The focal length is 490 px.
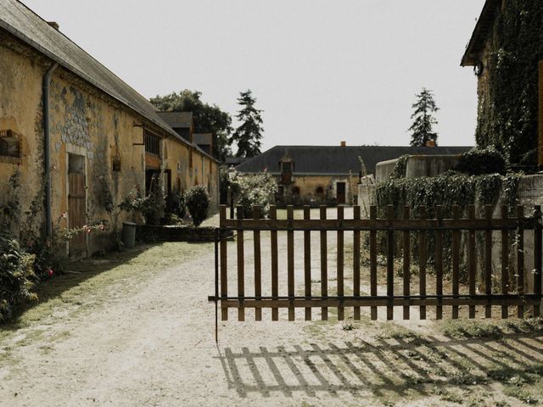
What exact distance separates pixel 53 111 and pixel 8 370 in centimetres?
611

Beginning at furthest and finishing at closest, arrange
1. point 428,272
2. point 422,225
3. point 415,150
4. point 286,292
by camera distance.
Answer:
point 415,150 > point 428,272 > point 286,292 > point 422,225

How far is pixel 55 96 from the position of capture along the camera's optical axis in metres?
8.92

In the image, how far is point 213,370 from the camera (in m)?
3.88

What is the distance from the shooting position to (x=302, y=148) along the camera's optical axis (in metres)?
45.5

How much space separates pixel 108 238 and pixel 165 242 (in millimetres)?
2198

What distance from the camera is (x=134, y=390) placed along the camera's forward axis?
3488 mm

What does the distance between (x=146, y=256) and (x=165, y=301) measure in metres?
4.72

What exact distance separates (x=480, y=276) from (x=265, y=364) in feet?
12.8

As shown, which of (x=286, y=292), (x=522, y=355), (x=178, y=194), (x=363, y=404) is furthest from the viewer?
(x=178, y=194)

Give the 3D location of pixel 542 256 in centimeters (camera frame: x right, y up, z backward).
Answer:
(281, -55, -503)

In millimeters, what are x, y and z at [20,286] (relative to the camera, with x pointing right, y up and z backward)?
(-2978, -982, -5770)

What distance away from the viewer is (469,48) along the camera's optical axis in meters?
12.2

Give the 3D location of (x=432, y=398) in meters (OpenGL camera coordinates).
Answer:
(1.09, -1.32, -3.30)

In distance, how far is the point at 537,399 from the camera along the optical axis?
322 centimetres

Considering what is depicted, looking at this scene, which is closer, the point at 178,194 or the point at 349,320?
the point at 349,320

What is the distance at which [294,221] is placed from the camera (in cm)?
472

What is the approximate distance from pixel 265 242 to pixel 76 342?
9.73 meters

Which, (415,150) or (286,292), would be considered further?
(415,150)

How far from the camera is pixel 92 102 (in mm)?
10719

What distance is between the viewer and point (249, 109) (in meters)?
63.6

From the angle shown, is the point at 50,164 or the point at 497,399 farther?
the point at 50,164

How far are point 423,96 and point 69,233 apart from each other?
57725 mm
